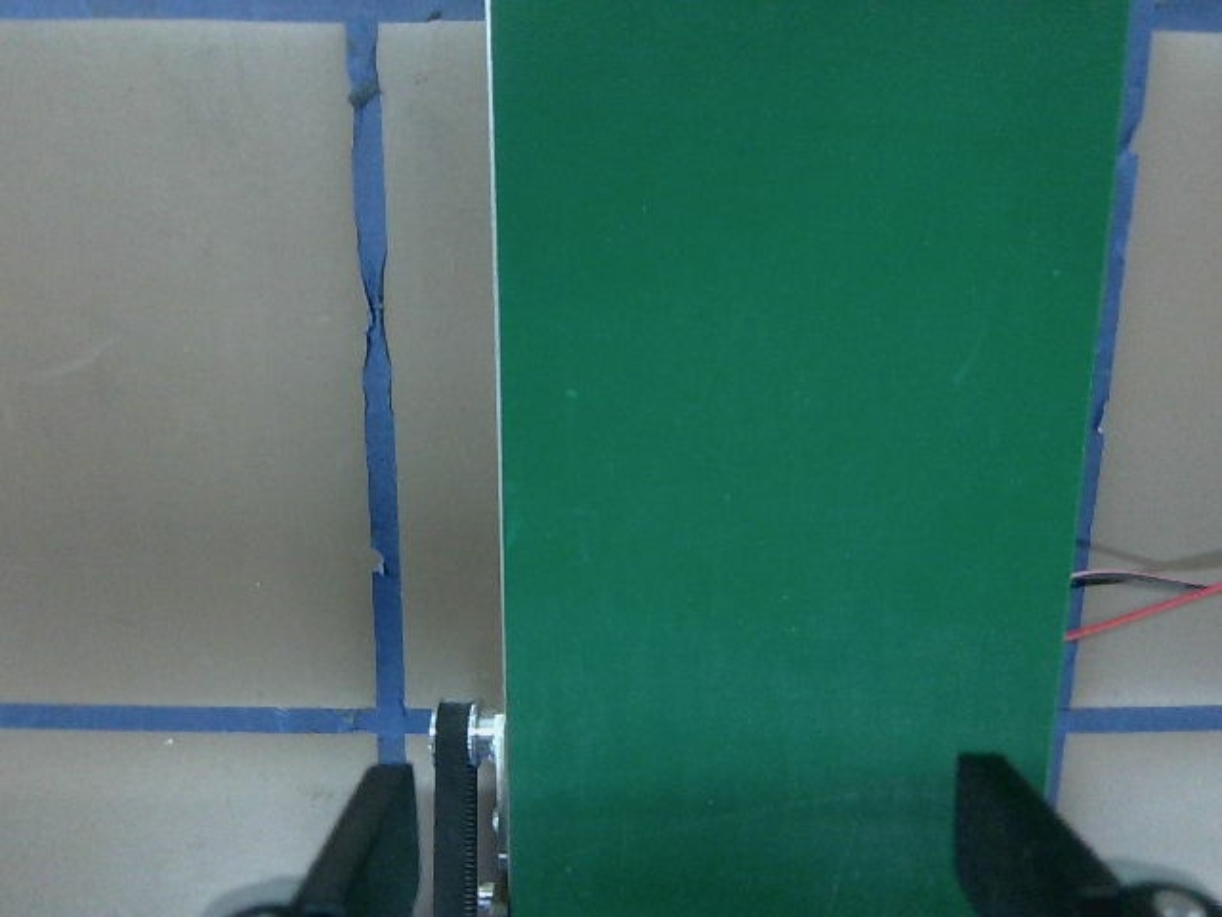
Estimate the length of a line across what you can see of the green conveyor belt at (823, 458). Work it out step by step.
Actual size: about 14.5 cm
Opposite edges: (505, 458), (1081, 458)
Size in the image = 1081 - 505 = 576 px
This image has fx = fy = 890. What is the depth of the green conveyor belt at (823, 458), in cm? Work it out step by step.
Depth = focal length * actual size / size in the image = 890 * 14.5 / 576 = 22.4 cm
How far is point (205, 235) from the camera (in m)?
0.284
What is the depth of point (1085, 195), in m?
0.210
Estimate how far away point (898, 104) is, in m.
0.209
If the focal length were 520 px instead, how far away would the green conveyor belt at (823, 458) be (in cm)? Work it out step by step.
Depth = focal length * actual size / size in the image = 520 * 14.5 / 576 = 13.1 cm
